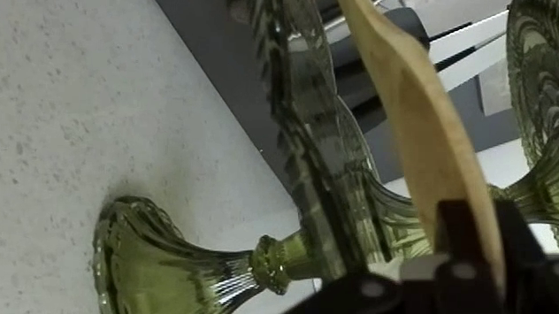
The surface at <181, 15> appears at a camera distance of 0.535m.
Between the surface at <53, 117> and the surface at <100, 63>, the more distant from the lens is the surface at <100, 63>.
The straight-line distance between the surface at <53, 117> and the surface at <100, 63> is 0.080m.
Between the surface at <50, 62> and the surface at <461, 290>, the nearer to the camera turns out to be the surface at <461, 290>.
